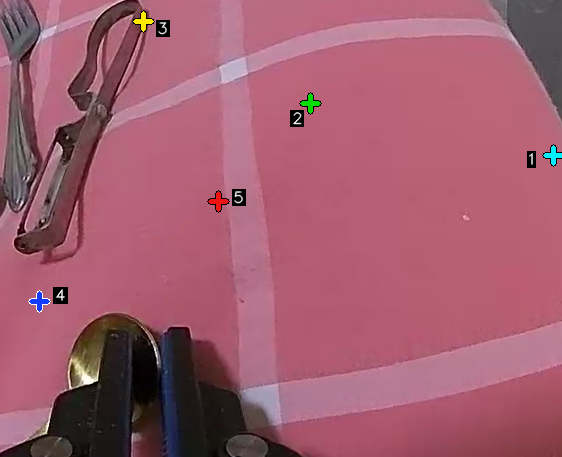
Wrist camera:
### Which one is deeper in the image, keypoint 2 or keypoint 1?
Keypoint 2

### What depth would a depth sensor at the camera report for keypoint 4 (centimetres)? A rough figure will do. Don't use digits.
Fourteen centimetres

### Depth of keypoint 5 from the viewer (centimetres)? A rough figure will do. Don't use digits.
Fourteen centimetres

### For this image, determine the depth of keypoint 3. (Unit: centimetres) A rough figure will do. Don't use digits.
Twenty-two centimetres

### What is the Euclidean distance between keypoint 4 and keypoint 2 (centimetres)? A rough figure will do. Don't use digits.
Ten centimetres

